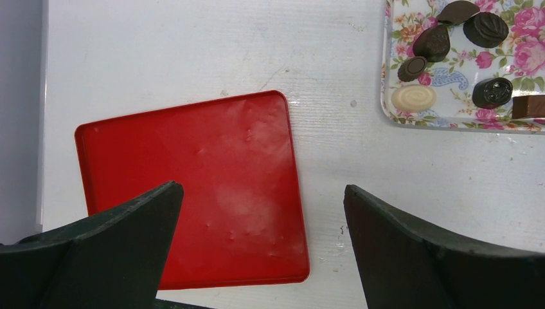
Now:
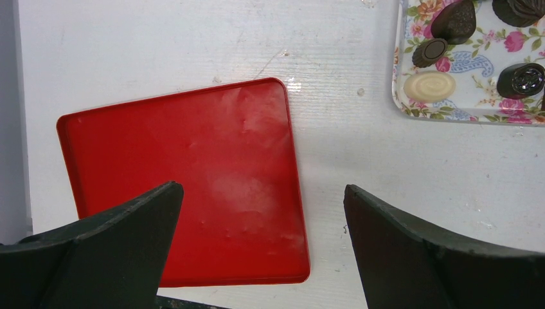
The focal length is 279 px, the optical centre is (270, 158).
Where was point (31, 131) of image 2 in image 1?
[49, 140]
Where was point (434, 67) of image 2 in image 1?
[417, 81]
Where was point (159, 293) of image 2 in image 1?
[161, 297]
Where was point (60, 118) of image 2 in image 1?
[78, 127]
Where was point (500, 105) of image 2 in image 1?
[476, 114]
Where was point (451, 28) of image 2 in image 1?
[429, 48]
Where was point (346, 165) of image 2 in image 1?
[341, 169]
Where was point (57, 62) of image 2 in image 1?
[79, 77]
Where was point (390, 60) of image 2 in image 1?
[378, 75]
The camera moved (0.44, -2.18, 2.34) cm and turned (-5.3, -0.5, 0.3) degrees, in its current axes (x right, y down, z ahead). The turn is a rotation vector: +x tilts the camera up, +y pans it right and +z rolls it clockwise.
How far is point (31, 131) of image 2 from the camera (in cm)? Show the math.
Match in image 1: (49, 140)
Lens distortion: small
Without the rotation = (49, 140) rotated by (5.3, 0.5, -0.3) degrees = (51, 115)
Disparity in x = 51 - 31 = 20 px
Pixels from centre = 51 - 270 = -219 px
Depth = (focal length * move right - pixels from centre * move ahead) / disparity = (279 * 0.44 - (-219) * 2.34) / 20 = (122.76 - (-512.46)) / 20 = 635.22 / 20 = 31.8 cm
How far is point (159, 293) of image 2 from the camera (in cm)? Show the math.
Match in image 1: (161, 297)
Lens distortion: small
Without the rotation = (161, 297) rotated by (5.3, 0.5, -0.3) degrees = (169, 266)
Disparity in y = 266 - 293 = -27 px
Pixels from centre = 266 - 158 = 108 px
Depth = (focal length * move down - pixels from centre * move ahead) / disparity = (279 * (-2.18) - 108 * 2.34) / (-27) = (-608.22 - 252.72) / (-27) = -860.94 / (-27) = 31.9 cm
